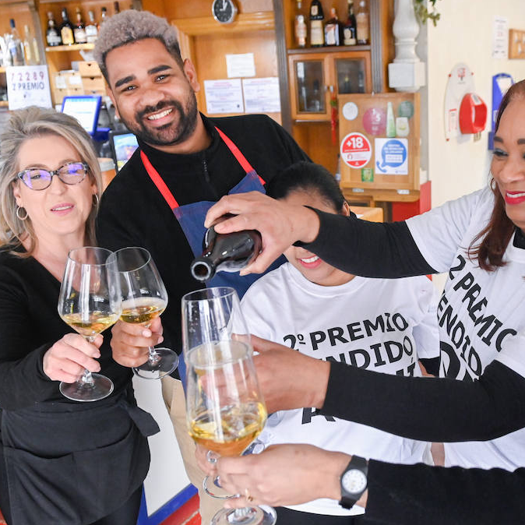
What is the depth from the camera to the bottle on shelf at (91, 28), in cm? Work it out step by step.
Opposite edges: (91, 10), (91, 43)
True size parallel to the image plane ≈ 27.2 cm
Apparent size = 43 - 10 = 33 px
Focal length ≈ 660 px
Distance = focal length · true size / apparent size = 660 · 27.2 / 33 = 544.0 cm
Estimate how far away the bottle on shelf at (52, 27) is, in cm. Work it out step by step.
Opposite edges: (49, 11), (54, 46)
True size parallel to the image plane ≈ 29.8 cm
Apparent size = √((54 - 49)² + (46 - 11)²) = 35 px
Distance = focal length · true size / apparent size = 660 · 29.8 / 35 = 561.9 cm
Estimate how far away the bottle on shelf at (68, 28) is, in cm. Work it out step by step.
Opposite edges: (65, 8), (68, 45)
True size parallel to the image plane ≈ 31.1 cm
Apparent size = √((68 - 65)² + (45 - 8)²) = 37 px
Distance = focal length · true size / apparent size = 660 · 31.1 / 37 = 554.8 cm
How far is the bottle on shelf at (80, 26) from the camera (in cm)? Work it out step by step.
Opposite edges: (76, 8), (81, 44)
True size parallel to the image plane ≈ 29.4 cm
Apparent size = √((81 - 76)² + (44 - 8)²) = 36 px
Distance = focal length · true size / apparent size = 660 · 29.4 / 36 = 539.0 cm
